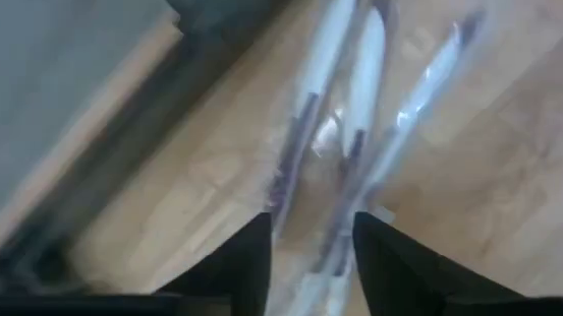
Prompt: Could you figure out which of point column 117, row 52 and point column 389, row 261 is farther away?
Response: point column 117, row 52

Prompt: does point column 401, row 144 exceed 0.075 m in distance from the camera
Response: yes

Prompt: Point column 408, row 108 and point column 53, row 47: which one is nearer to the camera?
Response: point column 408, row 108

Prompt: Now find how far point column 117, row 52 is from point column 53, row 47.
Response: 0.045 m

